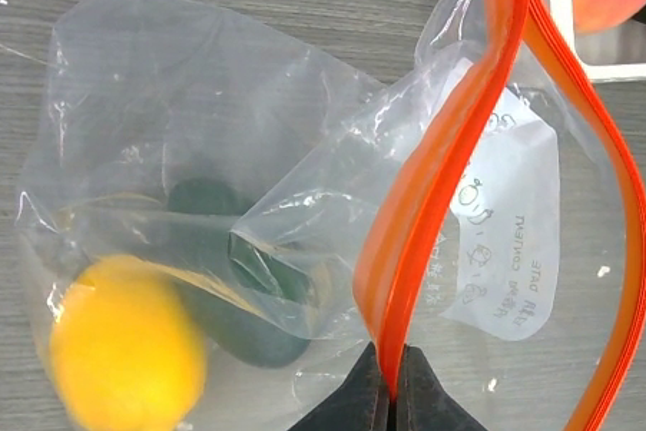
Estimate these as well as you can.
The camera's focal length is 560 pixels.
**open gripper how much for the yellow fruit? (in mm) Roughly is fine. Spell it out.**
Seventy-seven millimetres.

**How far is the yellow fruit from where the picture was taken? (in mm) Roughly is fine. Spell it out.**
Two hundred fifty-five millimetres.

